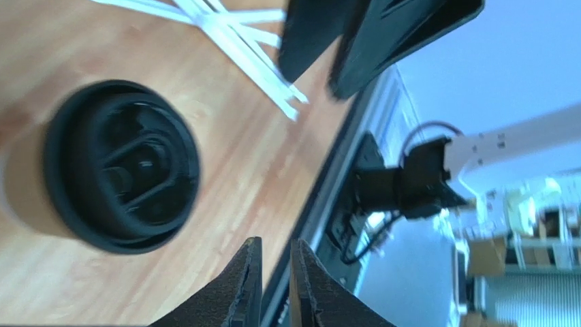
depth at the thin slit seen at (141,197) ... 211 mm
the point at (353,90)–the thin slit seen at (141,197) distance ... 111 mm
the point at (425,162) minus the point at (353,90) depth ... 348 mm
